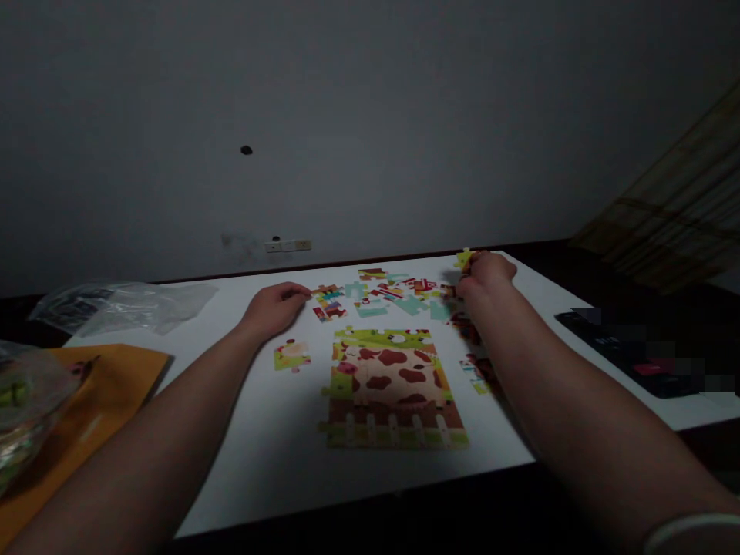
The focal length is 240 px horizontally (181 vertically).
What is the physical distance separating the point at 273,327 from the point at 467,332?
1.001 ft

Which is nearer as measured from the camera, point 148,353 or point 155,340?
point 148,353

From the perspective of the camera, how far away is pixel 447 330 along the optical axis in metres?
0.406

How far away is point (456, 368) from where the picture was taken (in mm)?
347

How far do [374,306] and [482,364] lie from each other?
19.5cm

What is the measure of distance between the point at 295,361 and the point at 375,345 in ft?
0.403

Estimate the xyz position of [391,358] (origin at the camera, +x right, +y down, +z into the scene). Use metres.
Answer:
(0.030, 0.153, 0.353)

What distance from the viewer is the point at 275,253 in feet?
4.449

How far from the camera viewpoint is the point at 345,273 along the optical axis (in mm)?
521

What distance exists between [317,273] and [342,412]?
0.326 metres

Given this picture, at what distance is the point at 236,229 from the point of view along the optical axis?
3.915 ft

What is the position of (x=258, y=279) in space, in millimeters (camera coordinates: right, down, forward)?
(-259, 7, 525)

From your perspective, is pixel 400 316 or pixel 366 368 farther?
pixel 400 316

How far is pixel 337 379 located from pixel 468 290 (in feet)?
0.813

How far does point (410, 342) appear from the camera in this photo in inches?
14.98

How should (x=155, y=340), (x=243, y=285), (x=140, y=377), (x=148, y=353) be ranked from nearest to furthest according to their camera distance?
1. (x=140, y=377)
2. (x=148, y=353)
3. (x=155, y=340)
4. (x=243, y=285)

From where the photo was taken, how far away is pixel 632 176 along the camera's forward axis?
1.629 m

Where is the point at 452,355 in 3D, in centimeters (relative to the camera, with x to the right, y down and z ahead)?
(11.8, 14.9, 36.6)

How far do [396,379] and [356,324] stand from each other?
12.3 cm

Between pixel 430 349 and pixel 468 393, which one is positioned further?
pixel 430 349

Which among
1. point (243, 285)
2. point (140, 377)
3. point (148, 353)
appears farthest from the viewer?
point (243, 285)

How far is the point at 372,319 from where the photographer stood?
41.4 cm

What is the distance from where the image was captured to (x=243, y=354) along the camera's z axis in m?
0.300
